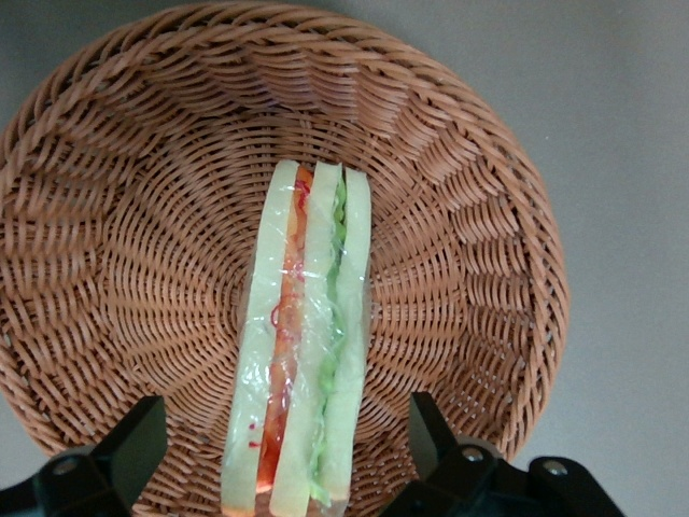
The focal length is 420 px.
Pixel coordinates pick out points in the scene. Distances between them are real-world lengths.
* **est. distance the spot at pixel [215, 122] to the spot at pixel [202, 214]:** 0.05 metres
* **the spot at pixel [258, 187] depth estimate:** 0.23 metres
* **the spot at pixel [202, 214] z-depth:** 0.23 metres
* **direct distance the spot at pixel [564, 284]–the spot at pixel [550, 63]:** 0.12 metres
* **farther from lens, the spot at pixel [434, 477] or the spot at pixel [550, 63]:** The spot at pixel [550, 63]
